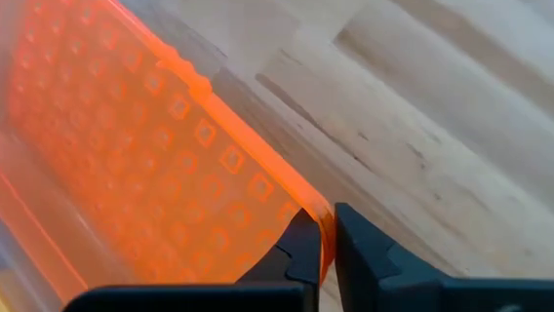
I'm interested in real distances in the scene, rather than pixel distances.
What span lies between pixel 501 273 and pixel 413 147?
0.085 metres

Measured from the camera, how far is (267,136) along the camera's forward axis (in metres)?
0.191

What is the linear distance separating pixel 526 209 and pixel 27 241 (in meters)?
0.287

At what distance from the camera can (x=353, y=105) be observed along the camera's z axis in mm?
185

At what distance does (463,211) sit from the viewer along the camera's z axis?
171 millimetres

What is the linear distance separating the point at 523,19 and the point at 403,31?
0.068 meters

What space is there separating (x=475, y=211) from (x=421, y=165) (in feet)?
0.129

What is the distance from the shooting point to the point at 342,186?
0.182 m

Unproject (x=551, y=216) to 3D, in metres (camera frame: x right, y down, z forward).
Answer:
(0.153, 0.034, 0.165)

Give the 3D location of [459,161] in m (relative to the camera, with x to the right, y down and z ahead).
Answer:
(0.105, 0.003, 0.174)

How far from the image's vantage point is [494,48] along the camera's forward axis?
0.577 feet

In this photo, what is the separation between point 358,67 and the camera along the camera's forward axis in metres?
0.186

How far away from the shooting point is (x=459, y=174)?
173 mm

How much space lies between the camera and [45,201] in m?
0.195

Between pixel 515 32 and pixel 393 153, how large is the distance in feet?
0.326

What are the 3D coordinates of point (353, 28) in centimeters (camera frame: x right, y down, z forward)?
(4.6, -7.6, 18.8)

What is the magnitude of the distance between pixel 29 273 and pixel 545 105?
0.312 metres

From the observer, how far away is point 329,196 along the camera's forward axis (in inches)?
7.20
